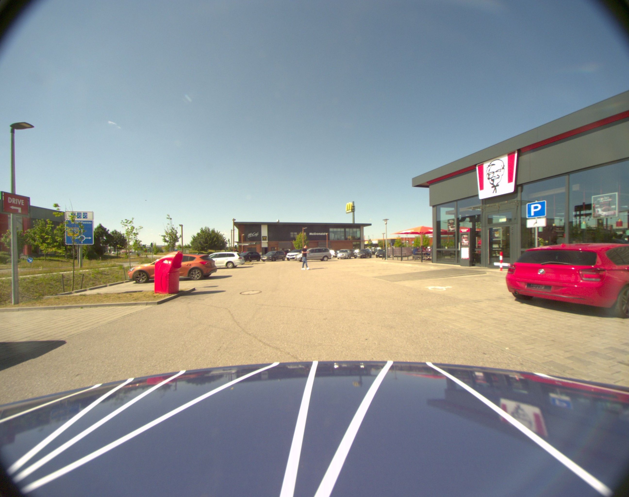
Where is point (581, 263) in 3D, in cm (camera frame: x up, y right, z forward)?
(-24, 517, 430)

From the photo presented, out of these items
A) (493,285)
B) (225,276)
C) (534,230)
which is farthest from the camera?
(225,276)

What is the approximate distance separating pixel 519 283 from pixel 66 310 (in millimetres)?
12420

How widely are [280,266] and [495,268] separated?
16181mm

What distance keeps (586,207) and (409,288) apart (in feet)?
28.1

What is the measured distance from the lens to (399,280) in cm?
1007

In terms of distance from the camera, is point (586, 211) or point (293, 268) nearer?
point (586, 211)

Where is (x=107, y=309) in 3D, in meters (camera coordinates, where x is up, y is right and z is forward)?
(-1.71, -6.10, 6.47)

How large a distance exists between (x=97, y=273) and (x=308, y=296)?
22.5m

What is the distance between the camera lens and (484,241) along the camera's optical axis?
40.1 ft

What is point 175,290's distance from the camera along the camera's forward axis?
791 cm

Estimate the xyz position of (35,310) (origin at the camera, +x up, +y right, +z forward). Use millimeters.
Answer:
(-1809, -8454, 6672)

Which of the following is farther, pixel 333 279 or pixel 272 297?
pixel 333 279

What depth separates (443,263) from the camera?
14807 mm

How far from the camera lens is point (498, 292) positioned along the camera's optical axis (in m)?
7.31

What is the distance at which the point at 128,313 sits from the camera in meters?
6.31

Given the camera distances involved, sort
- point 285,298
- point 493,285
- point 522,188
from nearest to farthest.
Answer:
point 285,298
point 493,285
point 522,188

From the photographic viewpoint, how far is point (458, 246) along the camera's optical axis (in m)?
13.7

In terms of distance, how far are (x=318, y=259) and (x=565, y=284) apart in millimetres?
23803

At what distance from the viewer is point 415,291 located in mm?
7645

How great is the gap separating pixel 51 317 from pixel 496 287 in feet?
46.0

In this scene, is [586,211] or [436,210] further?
[436,210]

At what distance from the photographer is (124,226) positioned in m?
18.3
